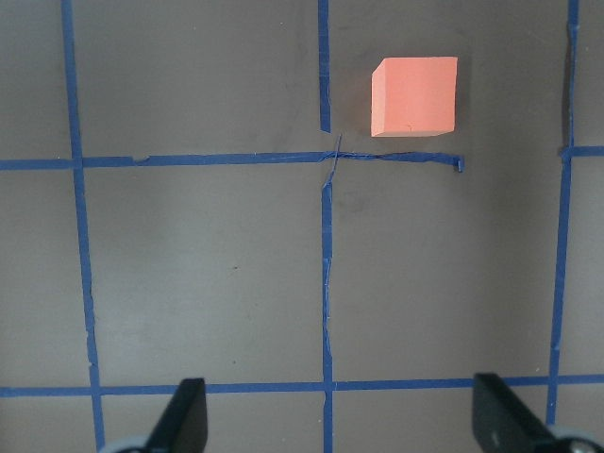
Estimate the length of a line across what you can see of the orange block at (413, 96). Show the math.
True size ≈ 7.3 cm
Endpoints: (372, 96), (454, 96)
Apparent size = 454 - 372 = 82 px
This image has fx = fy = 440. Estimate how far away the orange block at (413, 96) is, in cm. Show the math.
Depth = focal length · true size / apparent size = 440 · 7.3 / 82 = 39.2 cm
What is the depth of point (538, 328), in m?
0.46
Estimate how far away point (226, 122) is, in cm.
42.7
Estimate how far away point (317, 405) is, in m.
0.47
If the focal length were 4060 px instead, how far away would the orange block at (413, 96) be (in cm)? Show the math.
Depth = focal length · true size / apparent size = 4060 · 7.3 / 82 = 361.4 cm
